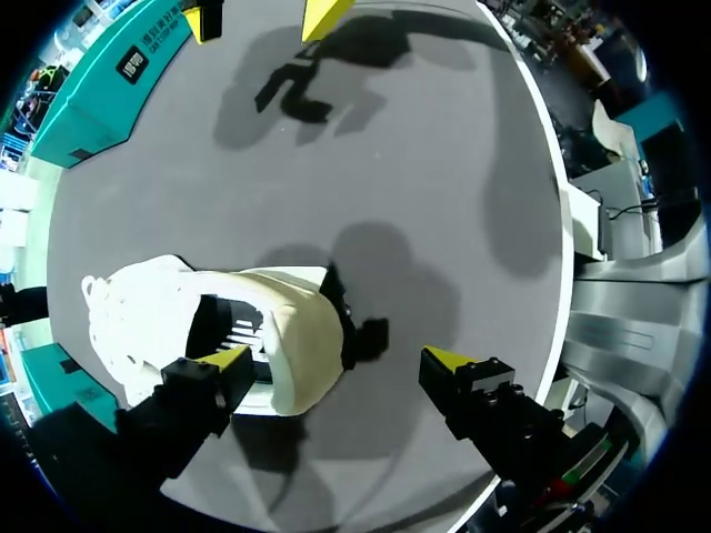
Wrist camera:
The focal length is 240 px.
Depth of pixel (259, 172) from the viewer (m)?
0.20 metres
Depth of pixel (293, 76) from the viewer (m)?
0.20 metres
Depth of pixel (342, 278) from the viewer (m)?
0.20 metres
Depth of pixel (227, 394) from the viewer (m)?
0.07 metres
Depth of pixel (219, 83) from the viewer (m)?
0.20 metres
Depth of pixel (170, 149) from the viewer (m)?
0.19 metres
